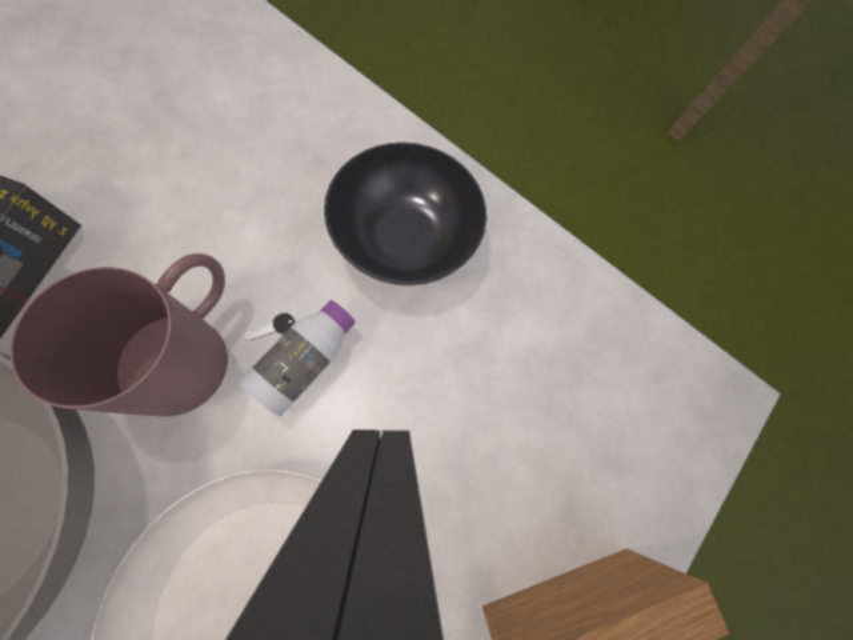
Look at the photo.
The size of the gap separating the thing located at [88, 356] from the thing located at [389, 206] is 89 mm.
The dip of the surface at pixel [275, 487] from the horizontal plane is 33 degrees.
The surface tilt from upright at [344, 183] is 22 degrees.
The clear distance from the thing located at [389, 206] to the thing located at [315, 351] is 33 mm.
